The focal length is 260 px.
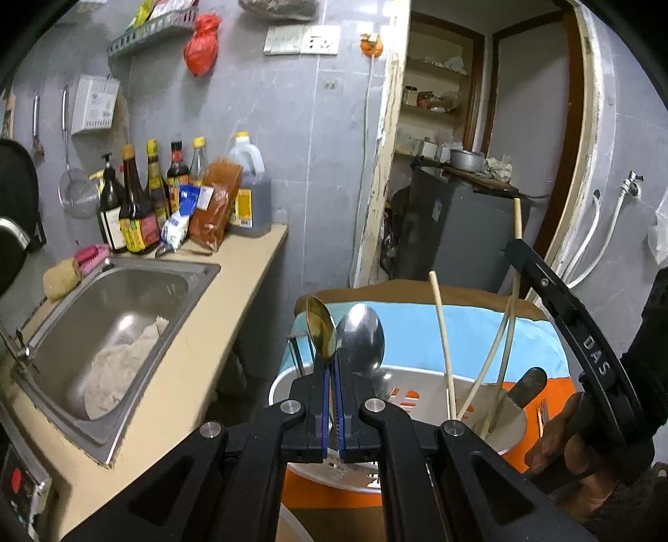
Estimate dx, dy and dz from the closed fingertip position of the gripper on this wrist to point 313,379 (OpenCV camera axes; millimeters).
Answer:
(-6, -1, -36)

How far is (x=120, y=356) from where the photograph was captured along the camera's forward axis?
406 mm

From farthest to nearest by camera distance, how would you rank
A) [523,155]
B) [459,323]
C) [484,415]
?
[523,155] > [459,323] > [484,415]

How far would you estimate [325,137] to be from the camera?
53.4 centimetres

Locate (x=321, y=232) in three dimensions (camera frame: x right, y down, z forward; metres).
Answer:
(-0.024, -0.158, 0.683)

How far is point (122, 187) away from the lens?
0.425 m

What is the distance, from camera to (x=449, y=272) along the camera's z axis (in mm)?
1144

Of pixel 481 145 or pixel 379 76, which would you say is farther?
pixel 481 145

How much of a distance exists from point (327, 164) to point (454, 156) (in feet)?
3.213

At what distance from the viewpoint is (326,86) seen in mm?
455

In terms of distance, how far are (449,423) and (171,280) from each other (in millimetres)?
544

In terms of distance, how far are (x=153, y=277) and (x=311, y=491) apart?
50.9 centimetres

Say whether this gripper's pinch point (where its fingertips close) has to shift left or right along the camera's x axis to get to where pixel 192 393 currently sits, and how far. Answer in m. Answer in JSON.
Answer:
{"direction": "left", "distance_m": 0.167}

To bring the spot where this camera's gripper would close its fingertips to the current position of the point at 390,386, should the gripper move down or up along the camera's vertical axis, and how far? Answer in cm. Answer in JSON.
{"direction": "down", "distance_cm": 4.0}

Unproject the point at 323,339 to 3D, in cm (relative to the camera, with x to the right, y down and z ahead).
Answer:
(-0.3, 2.3, 11.9)

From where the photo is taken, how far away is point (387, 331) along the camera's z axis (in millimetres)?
362

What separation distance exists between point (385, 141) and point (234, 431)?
0.645m

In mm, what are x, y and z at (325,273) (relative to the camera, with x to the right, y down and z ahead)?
(-15, -51, 758)

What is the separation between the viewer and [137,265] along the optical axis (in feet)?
1.525

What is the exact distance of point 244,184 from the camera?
51.5 centimetres

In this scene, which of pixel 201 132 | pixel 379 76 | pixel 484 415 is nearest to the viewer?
pixel 484 415

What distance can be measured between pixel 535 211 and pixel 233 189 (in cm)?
129.1

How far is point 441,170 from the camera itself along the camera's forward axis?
124.1 centimetres

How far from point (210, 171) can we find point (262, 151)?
0.451 feet

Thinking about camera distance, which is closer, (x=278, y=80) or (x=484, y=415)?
(x=484, y=415)

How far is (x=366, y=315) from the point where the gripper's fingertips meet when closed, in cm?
5.0

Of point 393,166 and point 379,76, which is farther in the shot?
point 393,166
